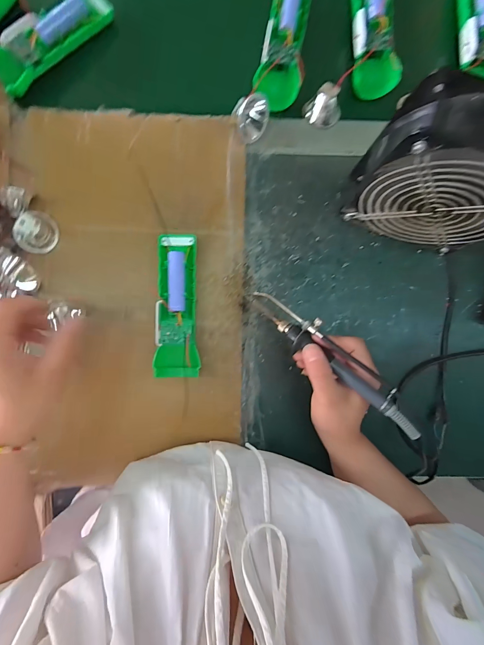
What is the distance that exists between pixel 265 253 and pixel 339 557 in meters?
0.298

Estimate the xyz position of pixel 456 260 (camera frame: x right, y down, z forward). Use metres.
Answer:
(0.247, -0.069, 0.355)

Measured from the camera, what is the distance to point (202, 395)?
33.5 cm

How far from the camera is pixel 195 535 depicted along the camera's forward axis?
0.205 m

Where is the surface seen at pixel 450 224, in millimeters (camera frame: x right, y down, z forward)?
(199, -92, 297)

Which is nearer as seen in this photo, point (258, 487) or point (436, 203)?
point (258, 487)

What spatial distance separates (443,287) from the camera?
14.24 inches

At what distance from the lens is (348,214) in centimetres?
34.6

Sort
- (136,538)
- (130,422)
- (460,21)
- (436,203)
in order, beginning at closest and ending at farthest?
(136,538)
(436,203)
(130,422)
(460,21)

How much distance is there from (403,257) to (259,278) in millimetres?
173

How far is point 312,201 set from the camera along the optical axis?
1.176 ft

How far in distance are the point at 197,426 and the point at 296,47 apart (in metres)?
0.435

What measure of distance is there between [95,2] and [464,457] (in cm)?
82.6

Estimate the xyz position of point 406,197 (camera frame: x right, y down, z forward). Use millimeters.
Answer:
(150, -113, 283)

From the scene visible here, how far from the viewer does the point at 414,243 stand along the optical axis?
354 mm

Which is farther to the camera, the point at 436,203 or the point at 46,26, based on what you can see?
the point at 46,26

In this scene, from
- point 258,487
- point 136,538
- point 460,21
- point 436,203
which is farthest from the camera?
point 460,21

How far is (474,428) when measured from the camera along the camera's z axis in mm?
435

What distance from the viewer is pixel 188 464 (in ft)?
0.880

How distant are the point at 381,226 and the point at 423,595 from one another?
32.6 cm

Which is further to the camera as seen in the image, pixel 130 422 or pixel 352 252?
pixel 352 252

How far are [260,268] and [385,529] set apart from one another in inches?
11.02

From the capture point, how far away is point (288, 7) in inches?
13.28
